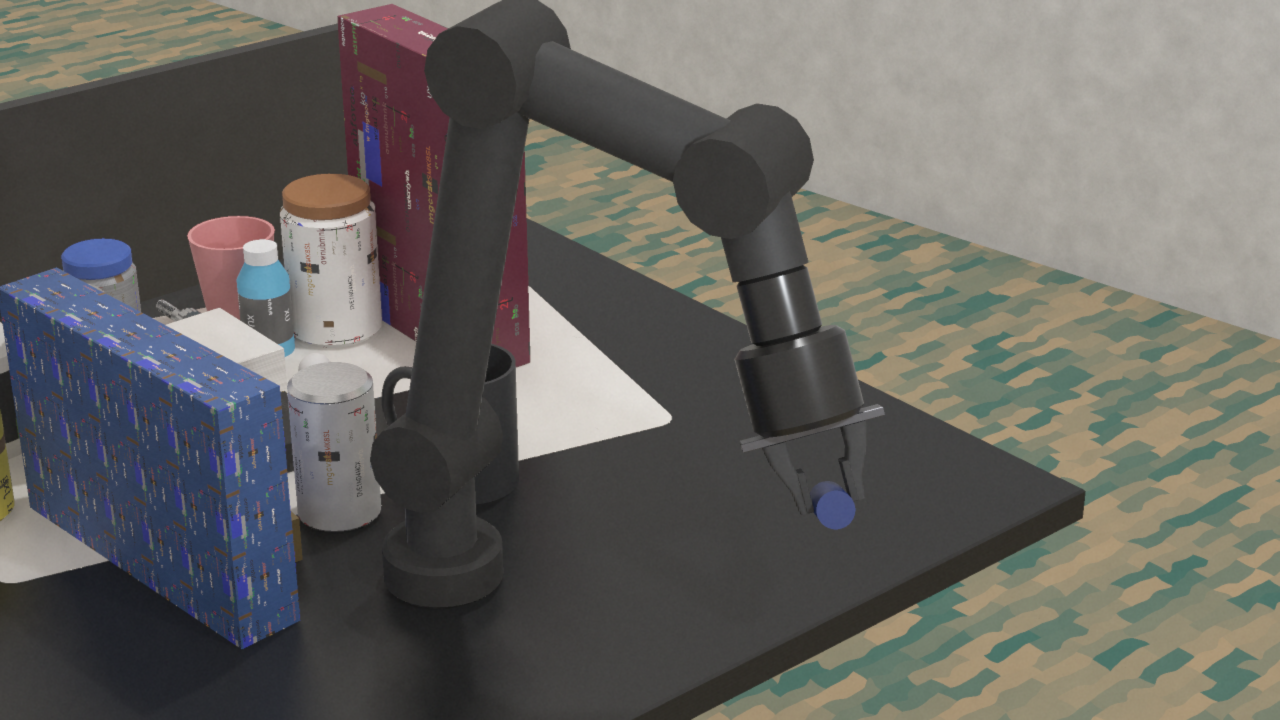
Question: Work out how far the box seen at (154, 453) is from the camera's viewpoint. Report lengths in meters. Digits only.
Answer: 1.55

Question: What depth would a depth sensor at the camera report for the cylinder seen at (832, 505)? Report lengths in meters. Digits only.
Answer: 1.42

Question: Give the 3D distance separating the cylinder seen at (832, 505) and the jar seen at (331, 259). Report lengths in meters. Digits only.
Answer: 0.69

